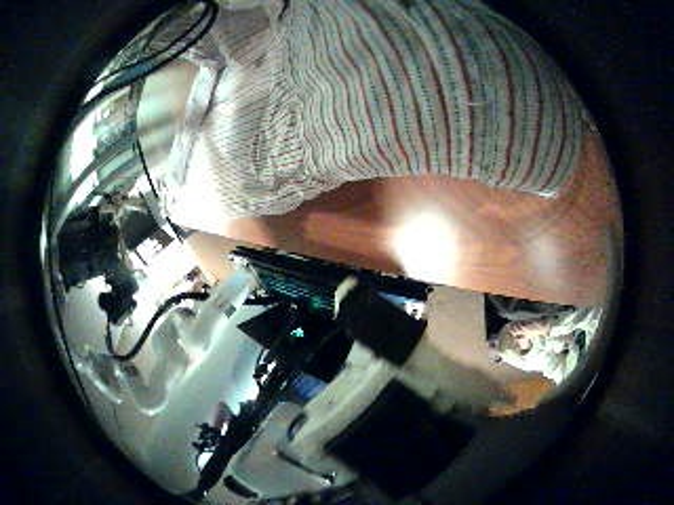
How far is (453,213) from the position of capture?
99 millimetres

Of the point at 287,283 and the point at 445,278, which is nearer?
the point at 445,278

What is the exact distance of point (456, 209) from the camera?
0.318ft

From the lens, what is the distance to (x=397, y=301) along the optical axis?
0.267 meters

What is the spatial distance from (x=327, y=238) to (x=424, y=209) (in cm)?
10.3

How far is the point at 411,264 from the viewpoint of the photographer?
0.479ft

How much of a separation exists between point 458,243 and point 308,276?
11.94 inches

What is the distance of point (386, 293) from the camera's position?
10.77 inches

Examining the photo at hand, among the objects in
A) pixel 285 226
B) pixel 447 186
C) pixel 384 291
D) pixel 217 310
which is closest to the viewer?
pixel 447 186

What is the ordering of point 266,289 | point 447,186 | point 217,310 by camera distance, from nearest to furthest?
point 447,186 → point 217,310 → point 266,289

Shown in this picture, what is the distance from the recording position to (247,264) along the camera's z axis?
465 mm

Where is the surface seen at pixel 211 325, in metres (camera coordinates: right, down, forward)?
(-0.350, 0.222, 0.361)

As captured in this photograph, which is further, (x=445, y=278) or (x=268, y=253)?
(x=268, y=253)

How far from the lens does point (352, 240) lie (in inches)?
6.38

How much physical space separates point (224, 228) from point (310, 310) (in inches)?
13.45

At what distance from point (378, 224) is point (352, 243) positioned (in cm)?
3.7

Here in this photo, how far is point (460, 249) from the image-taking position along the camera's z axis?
0.112m

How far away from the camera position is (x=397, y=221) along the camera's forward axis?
127 millimetres

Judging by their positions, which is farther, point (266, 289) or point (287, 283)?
point (266, 289)

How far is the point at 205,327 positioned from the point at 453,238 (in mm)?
568

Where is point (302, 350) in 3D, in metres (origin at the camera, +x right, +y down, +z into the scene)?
(-0.083, 0.281, 0.388)

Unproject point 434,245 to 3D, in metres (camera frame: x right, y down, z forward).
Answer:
(0.089, -0.003, 0.123)

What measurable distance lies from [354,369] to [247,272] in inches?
16.78
